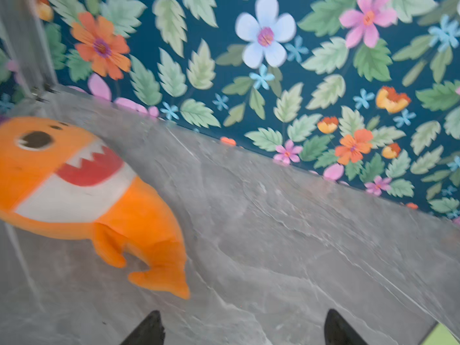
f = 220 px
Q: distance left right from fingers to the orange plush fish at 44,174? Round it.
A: Probably 17 centimeters left.
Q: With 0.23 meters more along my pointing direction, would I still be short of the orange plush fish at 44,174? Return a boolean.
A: false
